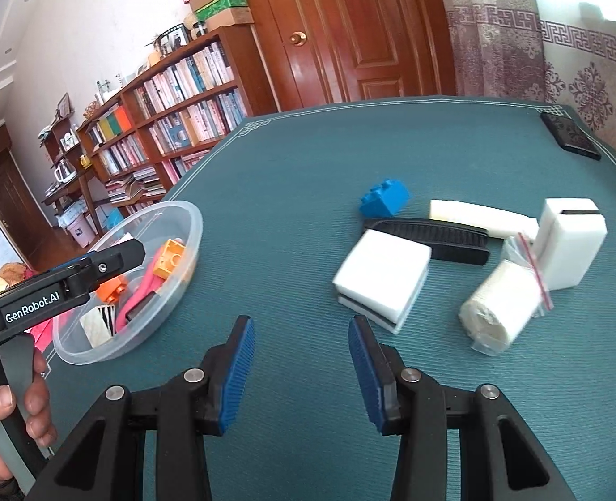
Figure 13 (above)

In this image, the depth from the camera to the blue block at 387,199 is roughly 206 millimetres.
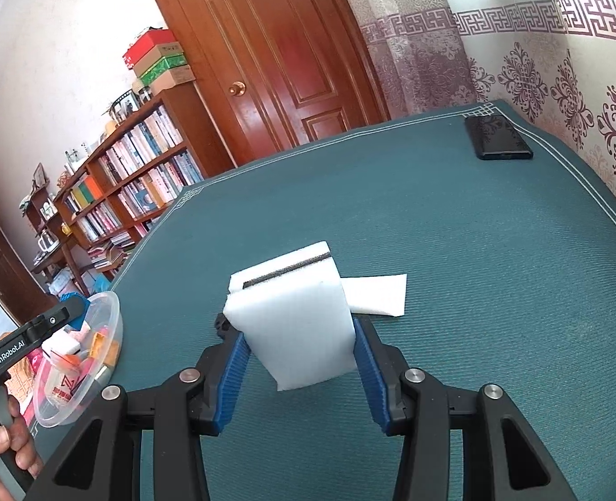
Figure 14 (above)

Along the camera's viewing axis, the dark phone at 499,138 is 277 millimetres out.
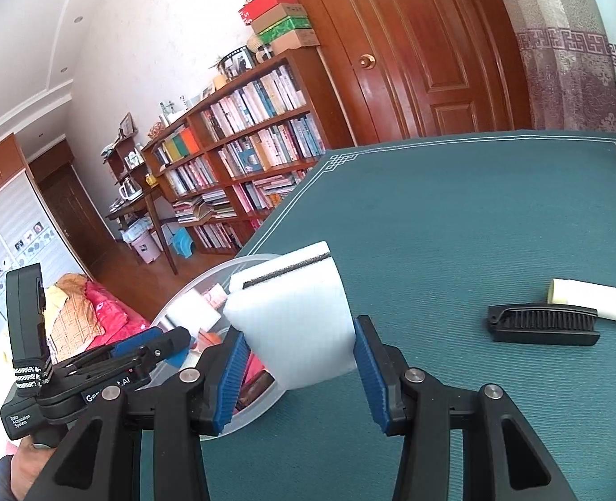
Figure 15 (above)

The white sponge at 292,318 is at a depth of 102 millimetres.
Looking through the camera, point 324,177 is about 528 millimetres away.
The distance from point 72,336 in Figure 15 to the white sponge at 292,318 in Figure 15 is 1379 millimetres.
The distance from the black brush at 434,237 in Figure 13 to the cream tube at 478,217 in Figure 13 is 42 millimetres.
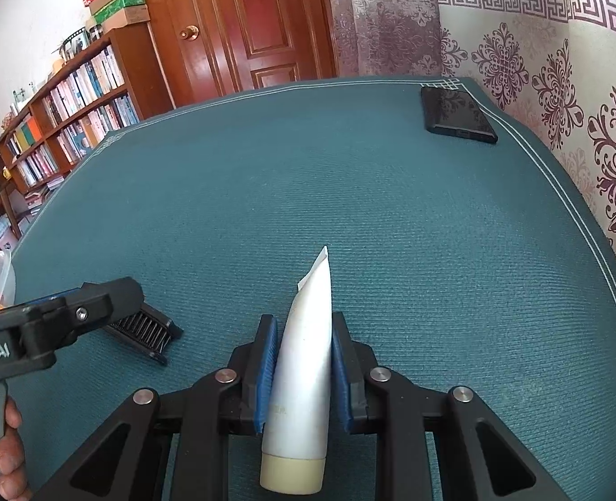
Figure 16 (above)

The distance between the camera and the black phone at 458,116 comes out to 239 millimetres.
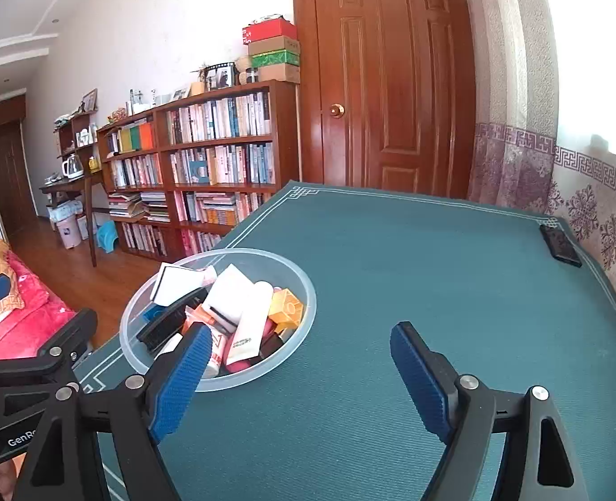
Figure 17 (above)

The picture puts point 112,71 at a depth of 1449 millimetres.
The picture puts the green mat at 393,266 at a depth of 380 millimetres.
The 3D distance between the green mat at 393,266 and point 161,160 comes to 1518 millimetres.
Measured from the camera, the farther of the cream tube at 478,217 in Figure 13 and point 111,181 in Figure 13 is point 111,181 in Figure 13.
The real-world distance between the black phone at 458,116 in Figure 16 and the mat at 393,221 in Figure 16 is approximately 186 millimetres.
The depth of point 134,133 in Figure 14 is 1098 millimetres.
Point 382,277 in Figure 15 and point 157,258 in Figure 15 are 3002 millimetres apart.
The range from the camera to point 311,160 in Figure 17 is 1345 millimetres.
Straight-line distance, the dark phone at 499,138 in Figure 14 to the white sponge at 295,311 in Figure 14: 357 millimetres.
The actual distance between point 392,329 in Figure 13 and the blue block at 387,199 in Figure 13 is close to 101 millimetres.
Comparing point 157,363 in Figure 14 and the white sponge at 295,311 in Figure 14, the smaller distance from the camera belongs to the white sponge at 295,311 in Figure 14.
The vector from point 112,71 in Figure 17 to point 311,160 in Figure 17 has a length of 1903 millimetres.
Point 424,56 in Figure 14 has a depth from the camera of 393 millimetres.
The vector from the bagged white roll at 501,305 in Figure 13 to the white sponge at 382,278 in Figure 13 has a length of 72 millimetres.
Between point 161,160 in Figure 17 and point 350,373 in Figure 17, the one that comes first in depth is point 350,373 in Figure 17.
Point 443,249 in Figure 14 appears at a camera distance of 201 millimetres.
